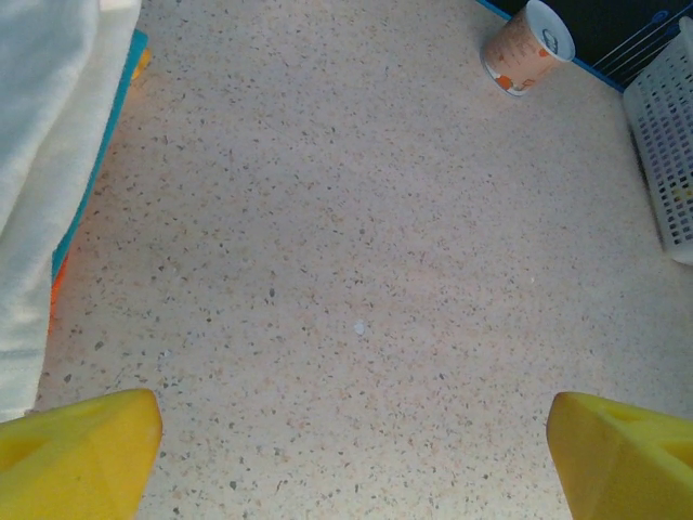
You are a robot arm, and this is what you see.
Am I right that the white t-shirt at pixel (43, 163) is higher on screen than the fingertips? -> Yes.
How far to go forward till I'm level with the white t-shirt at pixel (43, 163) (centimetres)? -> Looks like 8.7 cm.
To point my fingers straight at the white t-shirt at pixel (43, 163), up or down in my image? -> I'd say up.
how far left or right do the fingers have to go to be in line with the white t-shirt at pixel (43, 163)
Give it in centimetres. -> Roughly 11.7 cm left.
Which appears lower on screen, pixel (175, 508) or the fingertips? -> In the camera image, pixel (175, 508) appears lower than the fingertips.
